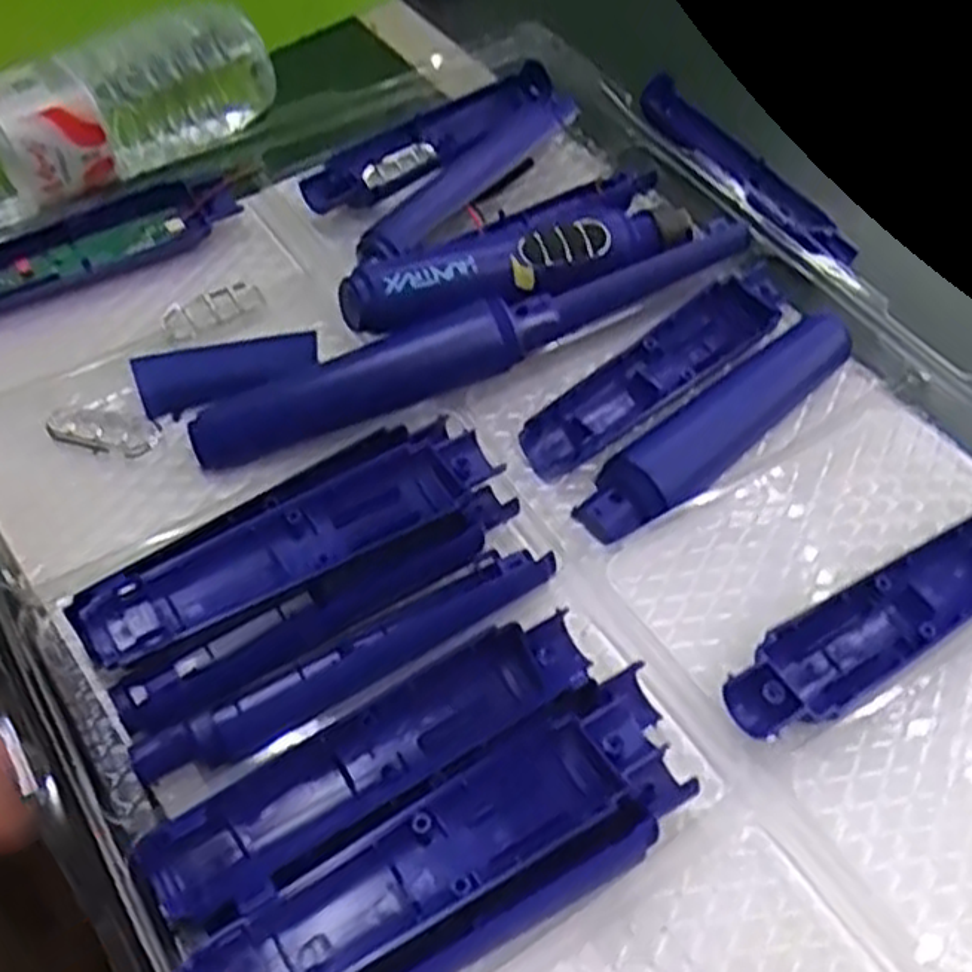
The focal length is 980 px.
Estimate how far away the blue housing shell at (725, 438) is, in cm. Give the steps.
Edge pixels: (585, 528), (849, 334)
Real span ≈ 15.0 cm
Apparent span = sqrt((849 - 585)^2 + (528 - 334)^2) = 328 px
Distance = focal length * real span / apparent span = 980 * 15.0 / 328 = 44.8 cm
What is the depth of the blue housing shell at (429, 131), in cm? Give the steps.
Edge pixels: (306, 202), (551, 81)
Real span ≈ 15.5 cm
Apparent span = sqrt((551 - 306)^2 + (202 - 81)^2) = 273 px
Distance = focal length * real span / apparent span = 980 * 15.5 / 273 = 55.6 cm
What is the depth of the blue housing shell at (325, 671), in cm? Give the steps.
Edge pixels: (141, 776), (556, 561)
Real span ≈ 17.4 cm
Apparent span = sqrt((556 - 141)^2 + (776 - 561)^2) = 467 px
Distance = focal length * real span / apparent span = 980 * 17.4 / 467 = 36.5 cm
